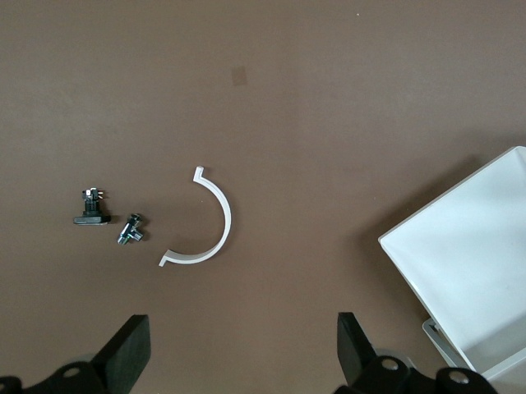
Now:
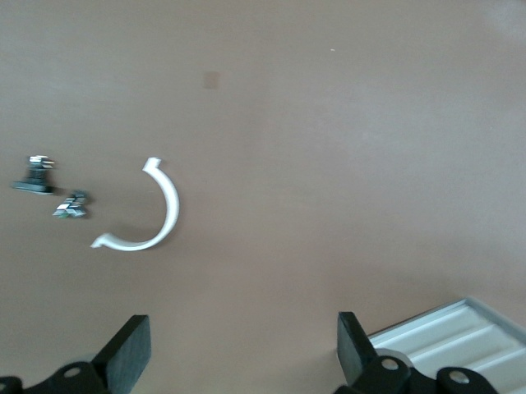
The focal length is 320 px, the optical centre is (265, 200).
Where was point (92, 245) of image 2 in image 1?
[157, 265]
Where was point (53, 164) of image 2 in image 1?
[105, 194]
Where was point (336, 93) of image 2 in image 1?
[370, 59]
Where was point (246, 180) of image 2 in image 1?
[295, 170]
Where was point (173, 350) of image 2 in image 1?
[254, 352]
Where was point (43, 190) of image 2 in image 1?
[101, 220]
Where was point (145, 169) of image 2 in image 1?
[192, 180]
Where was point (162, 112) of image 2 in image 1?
[197, 120]
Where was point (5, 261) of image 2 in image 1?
[82, 294]
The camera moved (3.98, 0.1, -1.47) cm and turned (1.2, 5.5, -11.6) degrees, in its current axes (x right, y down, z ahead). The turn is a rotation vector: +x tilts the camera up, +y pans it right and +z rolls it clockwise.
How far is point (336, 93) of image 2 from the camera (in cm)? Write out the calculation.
In image 1: (370, 59)
Lens distortion: small
Without the rotation = (370, 59) rotated by (-1.2, -5.5, 11.6) degrees = (361, 91)
Shift in x = 361 - 336 = 25 px
Pixels from centre = 361 - 265 = 96 px
Depth = (focal length × move right - pixels from centre × move ahead) / shift = (320 × 3.98 - 96 × (-1.47)) / 25 = (1273.6 - (-141.12)) / 25 = 1414.72 / 25 = 56.6 cm
